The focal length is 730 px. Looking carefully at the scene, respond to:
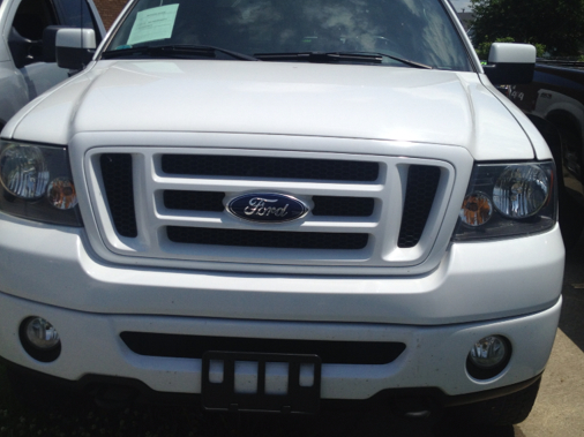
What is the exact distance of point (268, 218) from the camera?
2078 millimetres

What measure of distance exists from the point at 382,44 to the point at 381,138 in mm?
1383

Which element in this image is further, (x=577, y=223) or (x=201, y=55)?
(x=577, y=223)

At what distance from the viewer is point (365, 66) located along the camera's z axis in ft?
10.2

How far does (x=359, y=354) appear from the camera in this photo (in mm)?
2161

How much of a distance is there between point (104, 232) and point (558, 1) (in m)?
57.9

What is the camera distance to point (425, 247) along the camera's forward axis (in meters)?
2.12

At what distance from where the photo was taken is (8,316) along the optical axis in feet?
7.22

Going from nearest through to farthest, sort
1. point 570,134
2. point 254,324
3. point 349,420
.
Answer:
point 254,324, point 349,420, point 570,134

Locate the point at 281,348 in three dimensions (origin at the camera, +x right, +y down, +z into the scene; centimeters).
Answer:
(-3, 37, 212)

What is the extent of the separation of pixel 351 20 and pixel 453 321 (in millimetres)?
1844

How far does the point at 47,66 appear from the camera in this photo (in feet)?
17.9

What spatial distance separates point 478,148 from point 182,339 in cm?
104

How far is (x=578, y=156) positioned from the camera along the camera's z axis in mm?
4470

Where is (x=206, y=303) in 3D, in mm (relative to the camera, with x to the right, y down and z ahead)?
(-238, 237, 2047)

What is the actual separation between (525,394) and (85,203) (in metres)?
1.54

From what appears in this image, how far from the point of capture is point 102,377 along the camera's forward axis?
214cm

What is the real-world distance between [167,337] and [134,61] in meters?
1.44

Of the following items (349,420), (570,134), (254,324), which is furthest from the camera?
(570,134)

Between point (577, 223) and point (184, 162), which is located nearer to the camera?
point (184, 162)

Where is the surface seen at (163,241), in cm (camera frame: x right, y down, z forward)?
(-37, 7, 212)

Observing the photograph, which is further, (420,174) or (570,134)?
(570,134)

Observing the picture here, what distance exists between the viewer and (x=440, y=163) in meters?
2.11
